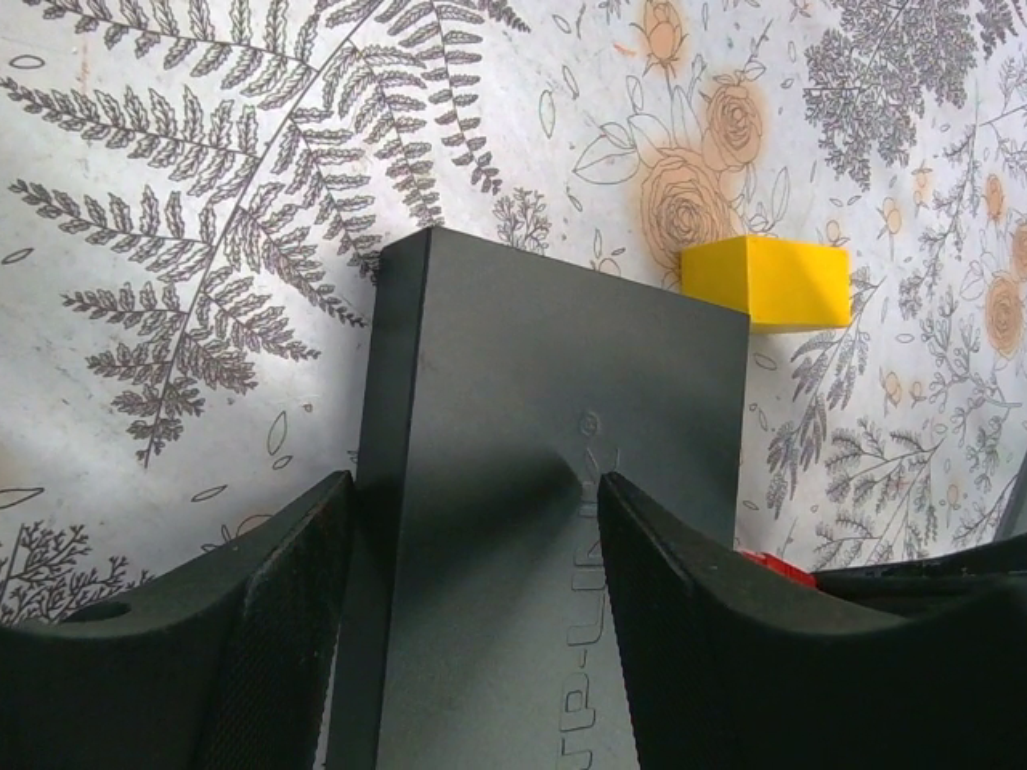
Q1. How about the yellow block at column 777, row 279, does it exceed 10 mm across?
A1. Yes

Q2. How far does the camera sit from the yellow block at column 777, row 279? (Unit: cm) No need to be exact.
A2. 20 cm

